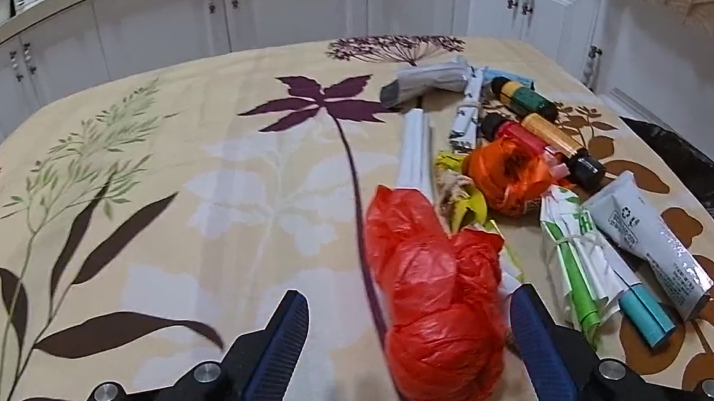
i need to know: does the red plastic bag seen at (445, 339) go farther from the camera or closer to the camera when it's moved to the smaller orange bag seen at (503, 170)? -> farther
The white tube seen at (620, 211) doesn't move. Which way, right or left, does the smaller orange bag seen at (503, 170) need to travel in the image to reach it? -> right
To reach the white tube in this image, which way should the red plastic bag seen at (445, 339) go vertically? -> up
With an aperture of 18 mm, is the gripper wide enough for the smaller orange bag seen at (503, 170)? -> No
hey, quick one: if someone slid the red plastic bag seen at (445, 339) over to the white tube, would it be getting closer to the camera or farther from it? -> farther
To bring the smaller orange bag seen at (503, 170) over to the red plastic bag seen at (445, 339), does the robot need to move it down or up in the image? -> down
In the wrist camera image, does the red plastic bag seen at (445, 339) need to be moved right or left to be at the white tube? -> right
